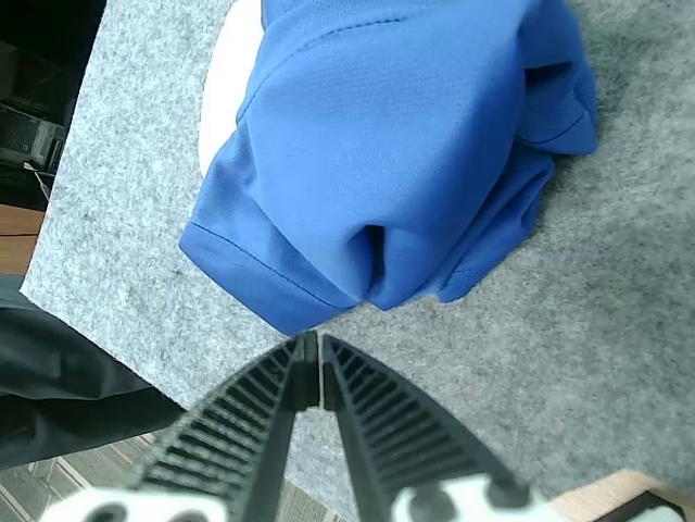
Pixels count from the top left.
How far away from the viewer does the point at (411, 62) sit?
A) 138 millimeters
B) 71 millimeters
A)
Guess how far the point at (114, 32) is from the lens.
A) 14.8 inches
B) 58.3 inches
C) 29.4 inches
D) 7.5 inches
A)
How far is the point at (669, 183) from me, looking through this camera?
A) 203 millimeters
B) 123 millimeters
A)
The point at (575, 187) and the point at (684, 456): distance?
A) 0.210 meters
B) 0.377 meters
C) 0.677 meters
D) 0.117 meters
D)
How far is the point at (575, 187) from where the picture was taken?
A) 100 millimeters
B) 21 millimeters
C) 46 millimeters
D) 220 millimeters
D)
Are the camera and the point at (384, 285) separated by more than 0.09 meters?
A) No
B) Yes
B)
